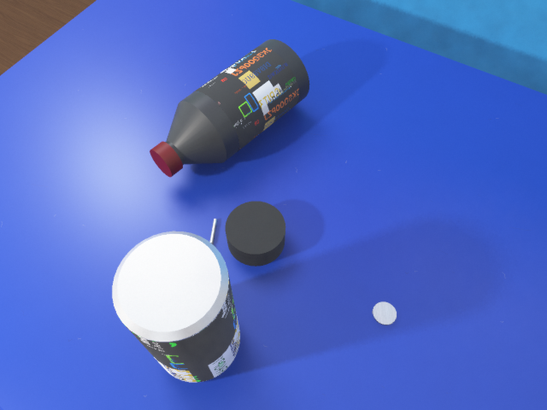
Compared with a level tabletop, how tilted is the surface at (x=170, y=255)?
approximately 0 deg

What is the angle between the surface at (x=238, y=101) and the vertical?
approximately 59 deg

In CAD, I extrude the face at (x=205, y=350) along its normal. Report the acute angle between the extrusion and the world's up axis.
approximately 90 deg

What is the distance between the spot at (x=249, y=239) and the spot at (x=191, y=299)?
approximately 0.13 m

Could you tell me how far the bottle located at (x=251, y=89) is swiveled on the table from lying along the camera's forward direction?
approximately 43 deg

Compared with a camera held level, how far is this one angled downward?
approximately 59 deg

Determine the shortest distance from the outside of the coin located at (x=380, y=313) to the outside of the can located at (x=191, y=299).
approximately 0.11 m

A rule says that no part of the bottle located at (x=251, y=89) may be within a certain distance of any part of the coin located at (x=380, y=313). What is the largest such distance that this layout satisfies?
approximately 0.18 m

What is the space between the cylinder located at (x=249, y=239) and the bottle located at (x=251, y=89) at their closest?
approximately 0.05 m

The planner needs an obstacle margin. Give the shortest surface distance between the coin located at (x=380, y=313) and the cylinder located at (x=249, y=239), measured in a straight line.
approximately 0.09 m

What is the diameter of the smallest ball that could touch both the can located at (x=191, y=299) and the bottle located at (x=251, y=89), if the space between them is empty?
approximately 0.10 m

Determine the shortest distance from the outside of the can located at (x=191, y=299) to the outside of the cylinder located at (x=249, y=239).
approximately 0.04 m

